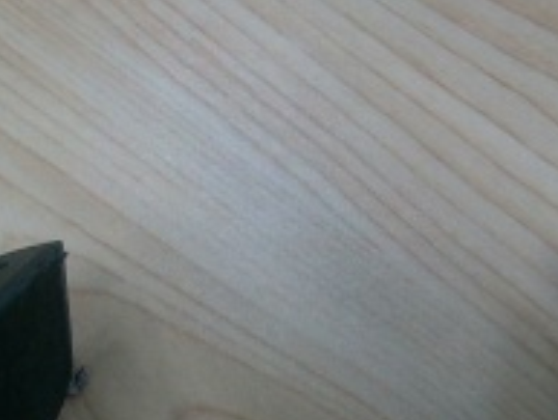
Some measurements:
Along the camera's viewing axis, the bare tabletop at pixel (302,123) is 12.7cm out.
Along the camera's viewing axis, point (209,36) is 13.8cm out.
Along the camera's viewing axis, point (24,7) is 14.3cm out.
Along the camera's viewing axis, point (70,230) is 11.3cm out.
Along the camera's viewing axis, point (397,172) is 12.1cm out.
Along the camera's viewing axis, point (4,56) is 13.5cm out.
